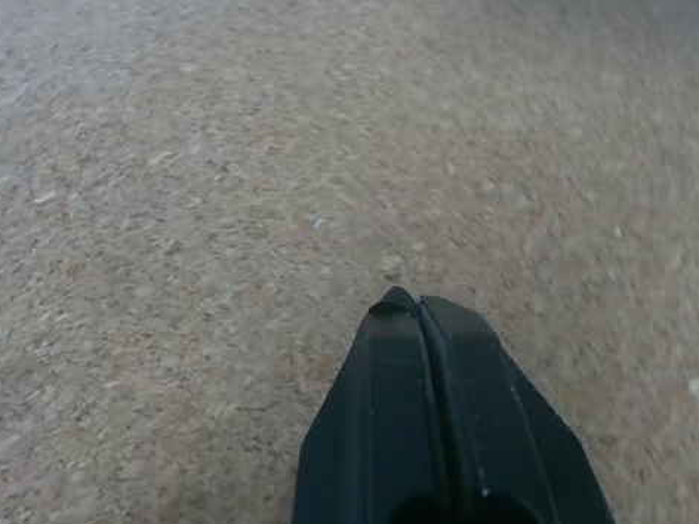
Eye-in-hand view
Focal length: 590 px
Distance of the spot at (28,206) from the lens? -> 12.9 cm.
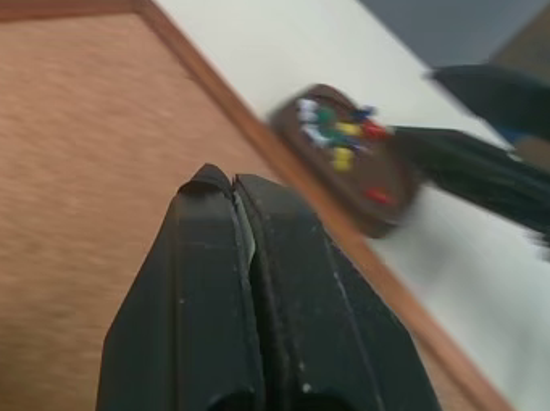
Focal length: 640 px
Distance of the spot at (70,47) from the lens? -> 25.7 cm.
